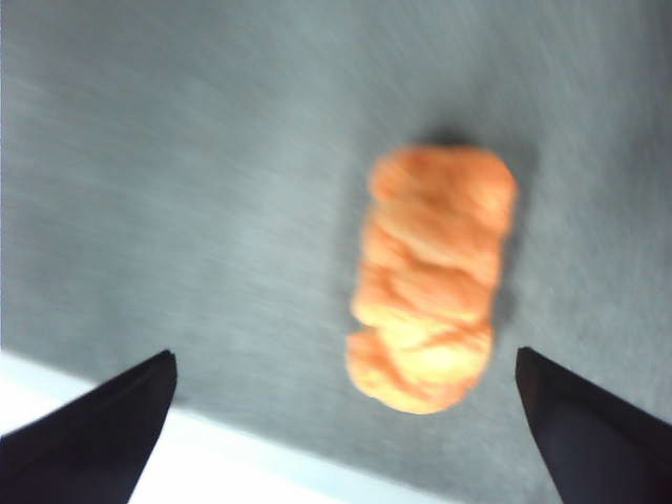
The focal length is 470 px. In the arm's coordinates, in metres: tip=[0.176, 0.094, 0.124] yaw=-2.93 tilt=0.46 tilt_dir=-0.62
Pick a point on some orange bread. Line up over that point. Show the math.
Orange bread: at (432, 278)
Going straight down, the gripper lands at: (400, 319)
Gap right in the picture ≈ 0.013 m
Gap up in the picture ≈ 0.017 m
Picture right, in the arm's axes = (cos(yaw), sin(yaw)) = (cos(-2.93), sin(-2.93)) = (-0.978, -0.210)
Picture up, in the arm's axes = (-sin(yaw), cos(yaw)) = (0.210, -0.978)
Move = gap right · picture right + gap up · picture up = 0.013 · (-0.978, -0.210) + 0.017 · (0.210, -0.978) = (-0.009, -0.019) m
Goal = tip + move = (0.176, 0.094) + (-0.009, -0.019) = (0.167, 0.075) m
Length of the move = √((-0.009)² + (-0.019)²) = 0.021 m
Already lined up (within 0.02 m)? 0.021 ≥ 0.02, so no
